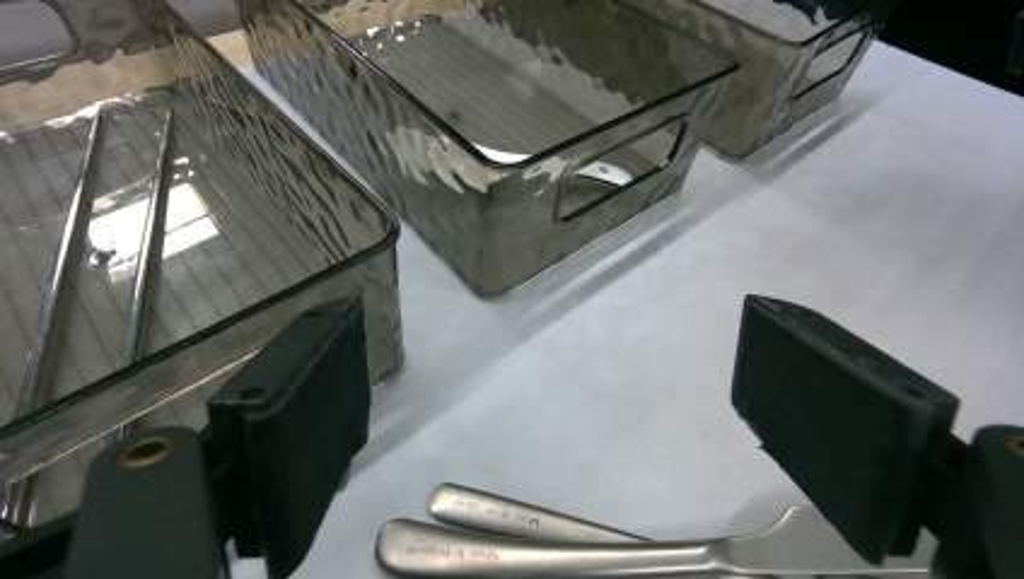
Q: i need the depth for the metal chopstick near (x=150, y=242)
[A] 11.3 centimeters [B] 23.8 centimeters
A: [B] 23.8 centimeters
